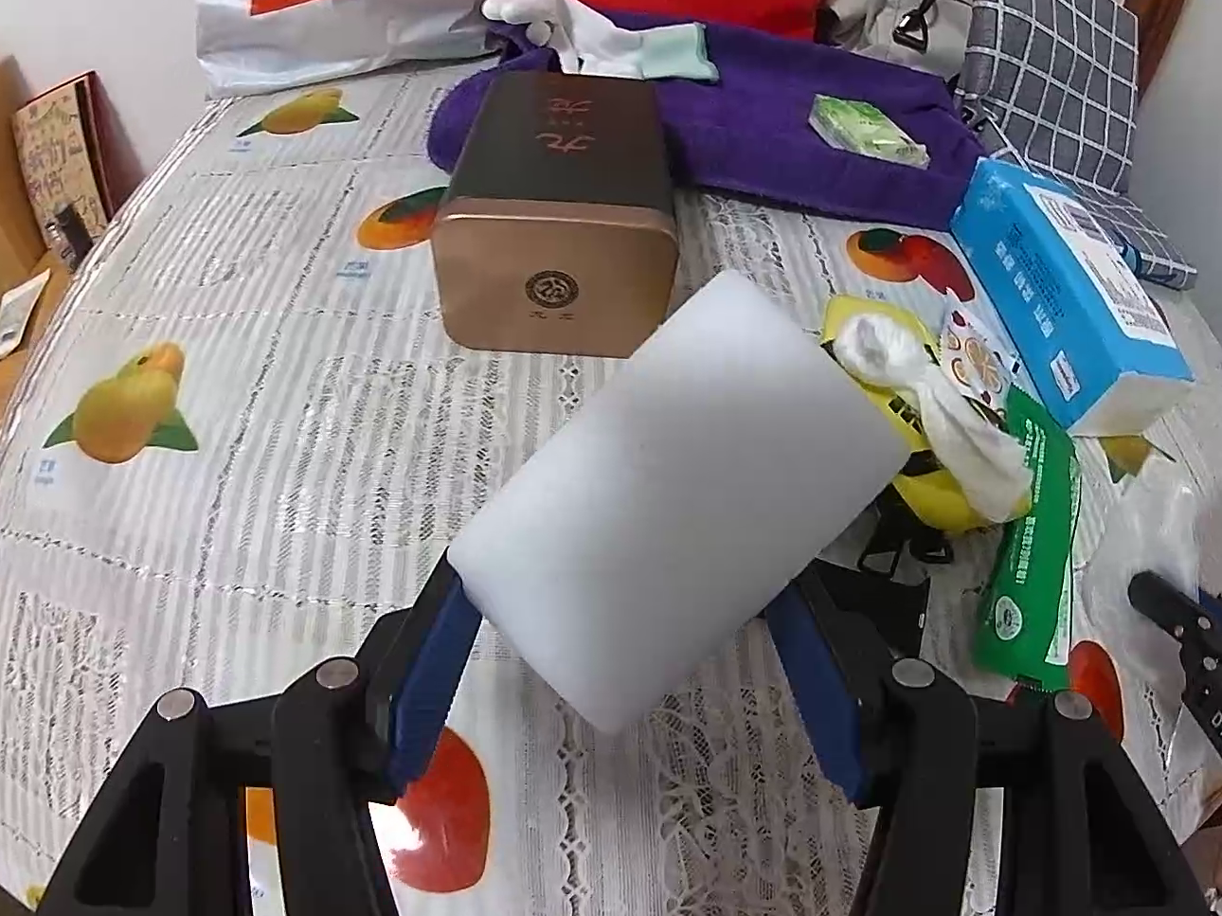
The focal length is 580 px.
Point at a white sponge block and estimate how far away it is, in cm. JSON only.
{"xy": [698, 481], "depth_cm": 9.6}
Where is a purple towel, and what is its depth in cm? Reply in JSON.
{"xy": [740, 134], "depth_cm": 26.9}
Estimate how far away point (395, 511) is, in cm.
17.5
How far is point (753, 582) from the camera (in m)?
0.10
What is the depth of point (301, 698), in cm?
6.6
